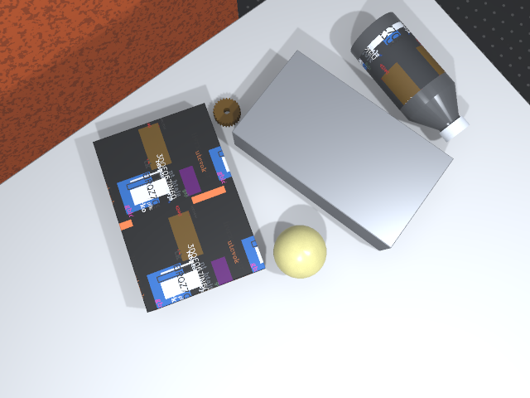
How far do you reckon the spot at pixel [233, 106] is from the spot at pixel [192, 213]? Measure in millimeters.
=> 138
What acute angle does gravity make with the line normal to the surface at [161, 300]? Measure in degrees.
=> 1
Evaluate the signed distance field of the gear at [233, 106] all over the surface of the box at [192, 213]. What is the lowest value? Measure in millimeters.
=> 5
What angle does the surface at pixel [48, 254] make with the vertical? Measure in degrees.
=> 90
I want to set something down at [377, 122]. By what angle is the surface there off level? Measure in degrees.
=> 0
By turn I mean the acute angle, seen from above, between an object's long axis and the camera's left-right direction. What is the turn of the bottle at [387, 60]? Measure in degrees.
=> 53
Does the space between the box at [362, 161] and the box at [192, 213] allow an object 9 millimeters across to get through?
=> Yes
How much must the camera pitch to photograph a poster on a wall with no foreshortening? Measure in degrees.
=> 80
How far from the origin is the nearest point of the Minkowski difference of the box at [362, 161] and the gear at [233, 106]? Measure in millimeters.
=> 14
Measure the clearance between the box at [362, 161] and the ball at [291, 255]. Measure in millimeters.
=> 29
